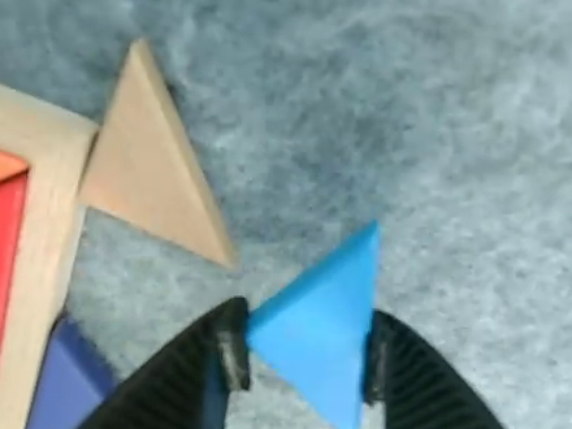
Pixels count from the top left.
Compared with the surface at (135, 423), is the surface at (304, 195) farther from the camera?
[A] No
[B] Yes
[B] Yes
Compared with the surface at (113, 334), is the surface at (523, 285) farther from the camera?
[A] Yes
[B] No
[B] No
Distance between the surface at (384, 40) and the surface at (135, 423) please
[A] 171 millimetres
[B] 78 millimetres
[B] 78 millimetres
